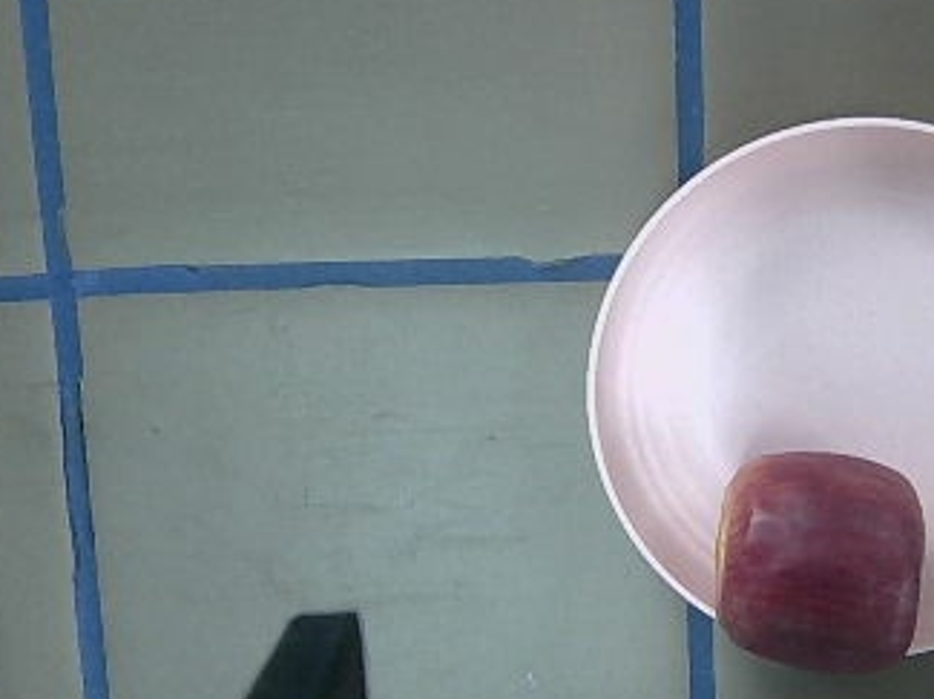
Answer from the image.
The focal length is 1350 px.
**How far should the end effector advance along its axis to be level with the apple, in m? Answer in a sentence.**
Projected onto the approach axis, the distance from the fingertips to the apple comes to 0.266 meters.

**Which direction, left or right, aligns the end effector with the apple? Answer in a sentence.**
The lateral correction needed for the apple is to the right.

